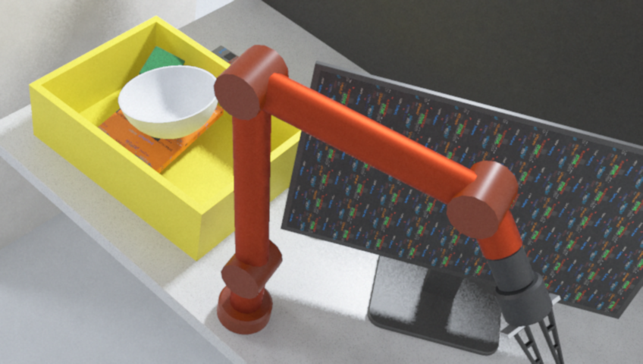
### Depth reading at the bowl @ (x=169, y=101)? In m, please. Roughly is fine. Return JSON.
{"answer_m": 1.6}

### In this image, which is closer: the spot at (x=86, y=260) or the monitor @ (x=550, y=210)? Return JSON.
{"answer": "monitor @ (x=550, y=210)"}

### Farther one, the spot at (x=384, y=181) or the spot at (x=297, y=37)? Return JSON.
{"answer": "spot at (x=297, y=37)"}

### how far is it the bowl @ (x=169, y=101) to the spot at (x=384, y=181)
In m, please. Roughly is fine. Return JSON.
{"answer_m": 0.5}

### The spot at (x=248, y=258) vs the spot at (x=88, y=148), which is nearer the lens? Return JSON.
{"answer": "spot at (x=248, y=258)"}

### What's the camera's distance to the spot at (x=425, y=354)? In m, please. Roughly is fine. Return JSON.
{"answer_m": 1.4}

### How far is the spot at (x=342, y=202) from where the picture was taken? In m, please. Roughly is fine. Return JSON.
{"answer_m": 1.4}

### Quick check: how far is the spot at (x=248, y=258) from the spot at (x=88, y=148)? In m, please. Roughly is fine. Return JSON.
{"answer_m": 0.4}

